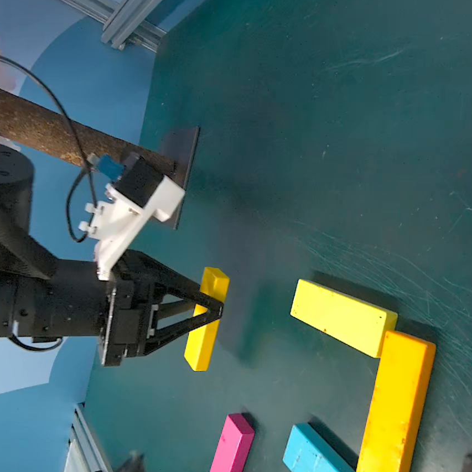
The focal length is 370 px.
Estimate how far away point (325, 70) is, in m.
0.34
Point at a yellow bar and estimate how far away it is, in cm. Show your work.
Pixel: (406, 363)
Opposite edges: (369, 410), (420, 421)
Size in pixels = sqrt((420 - 369)**2 + (421 - 410)**2) = 52 px
Real size ~ 3.0 cm
Distance from the camera = focal length * real size / size in pixels = 370 * 3.0 / 52 = 21.3 cm
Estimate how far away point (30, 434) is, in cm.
74.6
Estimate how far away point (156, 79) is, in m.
0.71
